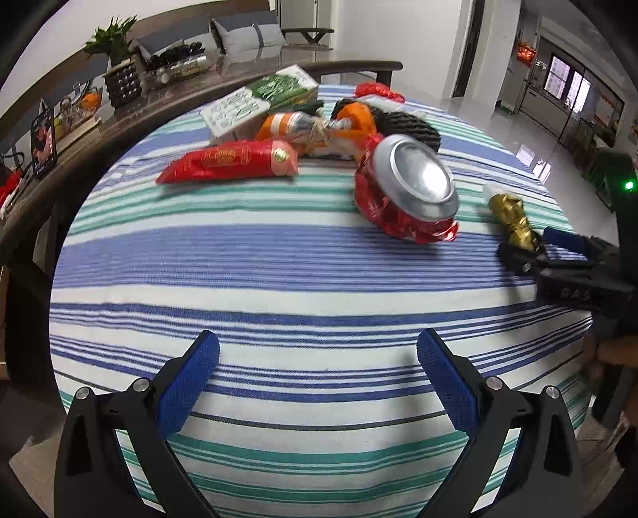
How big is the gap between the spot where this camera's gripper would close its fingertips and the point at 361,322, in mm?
24

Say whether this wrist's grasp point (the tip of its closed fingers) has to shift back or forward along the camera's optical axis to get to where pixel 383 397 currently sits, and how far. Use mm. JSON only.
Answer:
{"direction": "back", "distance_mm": 23}

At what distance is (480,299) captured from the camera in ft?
0.463

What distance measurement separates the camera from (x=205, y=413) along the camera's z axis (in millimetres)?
98

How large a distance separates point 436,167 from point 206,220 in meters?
0.168

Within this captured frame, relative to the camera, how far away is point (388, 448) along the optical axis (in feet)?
0.301

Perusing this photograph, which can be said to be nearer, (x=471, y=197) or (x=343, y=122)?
(x=343, y=122)

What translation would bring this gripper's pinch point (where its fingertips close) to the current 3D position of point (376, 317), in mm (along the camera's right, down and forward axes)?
(33, -6, 3)

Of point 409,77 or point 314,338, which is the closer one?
point 314,338

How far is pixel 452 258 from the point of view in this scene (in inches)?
6.31

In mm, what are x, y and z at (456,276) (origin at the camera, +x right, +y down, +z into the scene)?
(96, 7, 151)

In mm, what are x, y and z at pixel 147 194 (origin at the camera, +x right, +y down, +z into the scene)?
(-170, -72, 192)

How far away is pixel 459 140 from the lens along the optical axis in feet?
0.955

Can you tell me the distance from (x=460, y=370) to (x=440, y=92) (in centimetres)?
270.9

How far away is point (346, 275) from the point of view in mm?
149

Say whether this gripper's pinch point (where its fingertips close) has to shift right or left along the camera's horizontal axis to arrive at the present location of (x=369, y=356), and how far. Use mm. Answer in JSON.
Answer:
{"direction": "right", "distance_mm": 27}

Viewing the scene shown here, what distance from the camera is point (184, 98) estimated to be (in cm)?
31.9

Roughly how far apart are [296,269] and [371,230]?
0.203 ft

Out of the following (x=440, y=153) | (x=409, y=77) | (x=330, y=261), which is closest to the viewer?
(x=330, y=261)

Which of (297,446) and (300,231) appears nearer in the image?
(297,446)

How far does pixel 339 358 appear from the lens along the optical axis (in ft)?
0.393

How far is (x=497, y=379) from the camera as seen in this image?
2.47 inches

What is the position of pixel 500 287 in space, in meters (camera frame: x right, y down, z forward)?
(0.137, 0.015, 0.147)

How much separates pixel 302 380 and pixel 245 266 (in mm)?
78

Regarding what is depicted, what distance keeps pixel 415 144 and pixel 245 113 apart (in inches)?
6.32

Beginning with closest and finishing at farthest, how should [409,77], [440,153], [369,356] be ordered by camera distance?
[369,356] → [440,153] → [409,77]

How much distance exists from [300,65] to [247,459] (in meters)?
0.684
